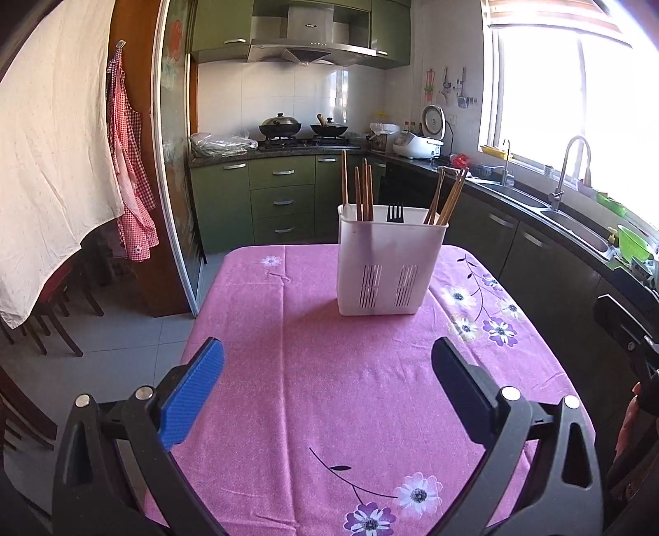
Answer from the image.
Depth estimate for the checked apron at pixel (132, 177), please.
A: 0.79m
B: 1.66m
A: 0.79m
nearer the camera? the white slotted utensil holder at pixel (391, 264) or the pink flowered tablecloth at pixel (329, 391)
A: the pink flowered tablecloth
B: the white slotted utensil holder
A: the pink flowered tablecloth
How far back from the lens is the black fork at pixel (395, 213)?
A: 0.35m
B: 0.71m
A: 0.35m
